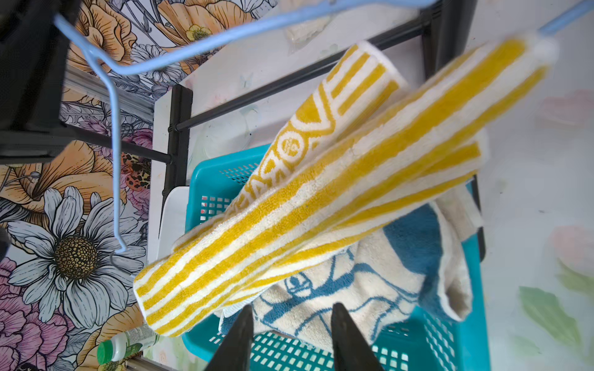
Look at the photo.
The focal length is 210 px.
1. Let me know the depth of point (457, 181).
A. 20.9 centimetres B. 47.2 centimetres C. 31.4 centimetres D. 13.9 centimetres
D.
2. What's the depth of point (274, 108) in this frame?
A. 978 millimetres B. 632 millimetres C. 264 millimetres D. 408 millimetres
D.
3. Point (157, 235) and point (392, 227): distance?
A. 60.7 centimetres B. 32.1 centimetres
A.
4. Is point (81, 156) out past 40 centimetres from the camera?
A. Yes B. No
A.
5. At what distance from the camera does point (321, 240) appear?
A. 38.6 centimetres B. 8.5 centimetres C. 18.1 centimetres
C.
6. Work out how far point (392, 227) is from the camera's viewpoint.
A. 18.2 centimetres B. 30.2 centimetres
A.
